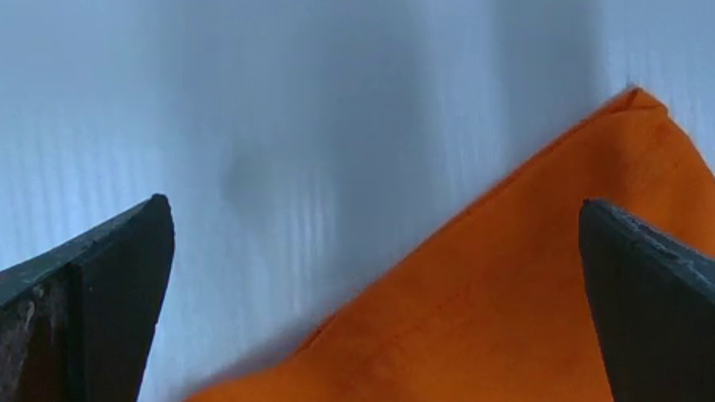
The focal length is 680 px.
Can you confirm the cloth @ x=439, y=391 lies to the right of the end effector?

Yes

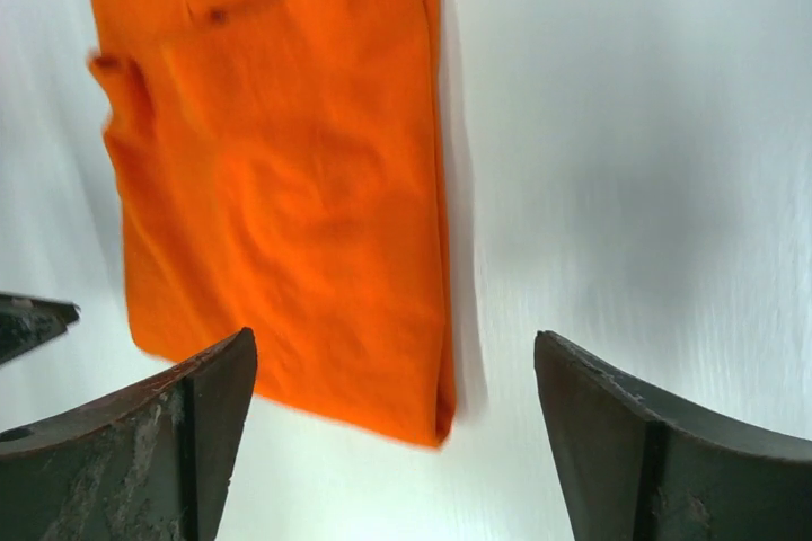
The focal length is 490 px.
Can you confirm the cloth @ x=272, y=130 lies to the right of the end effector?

No

